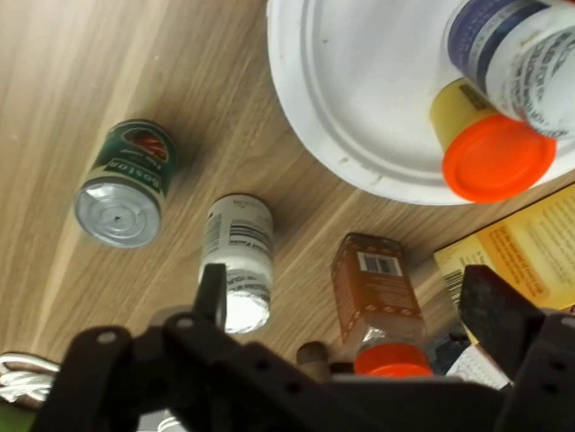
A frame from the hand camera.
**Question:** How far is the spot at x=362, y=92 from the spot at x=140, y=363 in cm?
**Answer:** About 19.6cm.

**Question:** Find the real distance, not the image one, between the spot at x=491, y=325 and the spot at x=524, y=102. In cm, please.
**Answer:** approx 8.6cm

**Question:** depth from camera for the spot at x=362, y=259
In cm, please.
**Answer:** 30.5cm.

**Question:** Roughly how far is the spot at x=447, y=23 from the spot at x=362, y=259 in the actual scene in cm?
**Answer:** Somewhere around 15.1cm.

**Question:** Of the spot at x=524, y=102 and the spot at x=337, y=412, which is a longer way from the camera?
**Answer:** The spot at x=524, y=102 is the farther one.

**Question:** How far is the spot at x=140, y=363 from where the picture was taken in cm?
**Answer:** About 10.7cm from the camera.

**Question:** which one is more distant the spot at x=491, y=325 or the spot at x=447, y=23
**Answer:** My answer is the spot at x=447, y=23.

